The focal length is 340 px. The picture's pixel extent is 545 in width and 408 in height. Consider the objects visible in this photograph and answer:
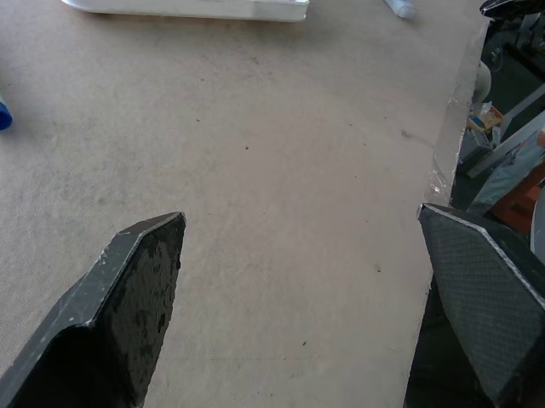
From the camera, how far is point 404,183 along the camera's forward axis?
0.759 feet

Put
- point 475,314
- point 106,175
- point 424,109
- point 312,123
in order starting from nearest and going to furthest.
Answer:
point 475,314, point 106,175, point 312,123, point 424,109

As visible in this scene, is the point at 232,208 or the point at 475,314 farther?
the point at 232,208

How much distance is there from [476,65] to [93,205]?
41.9cm

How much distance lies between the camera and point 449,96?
0.319 m

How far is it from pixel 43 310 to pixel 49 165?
68mm

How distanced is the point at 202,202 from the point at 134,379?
11.1 cm

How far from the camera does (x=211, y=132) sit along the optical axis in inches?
7.82

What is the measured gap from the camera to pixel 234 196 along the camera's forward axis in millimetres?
180

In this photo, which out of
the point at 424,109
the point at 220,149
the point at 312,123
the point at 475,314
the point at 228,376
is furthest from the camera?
the point at 424,109

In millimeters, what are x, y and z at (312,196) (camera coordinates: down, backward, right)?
(-6, -198, 23)

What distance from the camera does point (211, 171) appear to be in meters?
0.184

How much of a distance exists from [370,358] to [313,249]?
59mm

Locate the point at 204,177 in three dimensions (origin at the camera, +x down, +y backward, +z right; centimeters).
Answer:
(-1.6, -18.0, -3.6)

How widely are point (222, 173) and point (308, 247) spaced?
0.062 metres

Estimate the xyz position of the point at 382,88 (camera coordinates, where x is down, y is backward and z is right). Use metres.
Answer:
(-0.102, -0.289, 0.095)

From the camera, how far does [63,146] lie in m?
0.162

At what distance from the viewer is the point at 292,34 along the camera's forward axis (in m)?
0.288

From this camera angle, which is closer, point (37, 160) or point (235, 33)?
point (37, 160)

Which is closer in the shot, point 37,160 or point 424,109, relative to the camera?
point 37,160

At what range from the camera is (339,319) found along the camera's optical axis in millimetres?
162

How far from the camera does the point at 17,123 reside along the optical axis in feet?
0.526

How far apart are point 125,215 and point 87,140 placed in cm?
4.8
